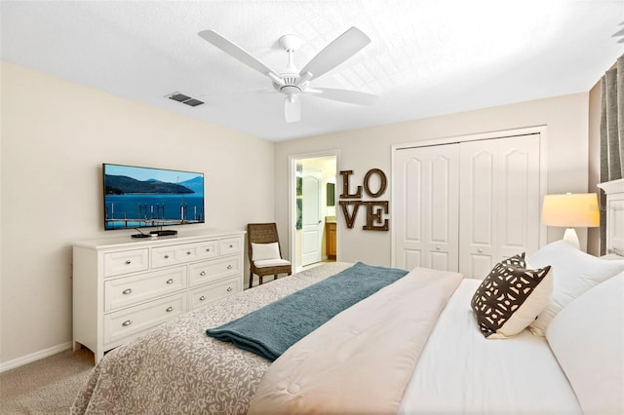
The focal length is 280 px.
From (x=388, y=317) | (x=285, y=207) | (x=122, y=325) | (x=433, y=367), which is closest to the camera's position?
(x=433, y=367)

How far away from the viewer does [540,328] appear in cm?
132

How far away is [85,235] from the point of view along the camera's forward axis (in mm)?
2691

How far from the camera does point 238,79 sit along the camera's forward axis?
2.47m

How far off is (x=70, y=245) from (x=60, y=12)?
1.90m

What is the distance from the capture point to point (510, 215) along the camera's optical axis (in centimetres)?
315

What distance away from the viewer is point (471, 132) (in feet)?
11.0

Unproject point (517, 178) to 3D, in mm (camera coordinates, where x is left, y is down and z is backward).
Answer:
(-2268, -318, -3113)

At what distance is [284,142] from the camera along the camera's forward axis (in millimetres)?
4875

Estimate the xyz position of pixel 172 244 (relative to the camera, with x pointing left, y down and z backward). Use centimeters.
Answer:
(142, 37, -287)

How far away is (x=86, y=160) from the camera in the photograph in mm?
2689

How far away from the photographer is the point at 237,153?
430cm

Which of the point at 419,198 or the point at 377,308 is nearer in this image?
the point at 377,308

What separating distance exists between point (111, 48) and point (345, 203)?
3.14 m

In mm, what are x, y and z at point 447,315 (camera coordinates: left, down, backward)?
(-775, 618, -1616)

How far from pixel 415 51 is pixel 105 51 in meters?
2.27

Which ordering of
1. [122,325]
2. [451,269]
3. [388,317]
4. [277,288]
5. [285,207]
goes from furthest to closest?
[285,207] > [451,269] > [122,325] > [277,288] > [388,317]

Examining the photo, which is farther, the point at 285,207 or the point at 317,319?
the point at 285,207

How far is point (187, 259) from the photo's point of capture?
3.02 metres

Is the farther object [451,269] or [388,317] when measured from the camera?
[451,269]

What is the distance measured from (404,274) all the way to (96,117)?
10.8 ft

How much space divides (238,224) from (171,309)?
1.69 m

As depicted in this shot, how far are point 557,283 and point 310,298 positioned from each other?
134 centimetres
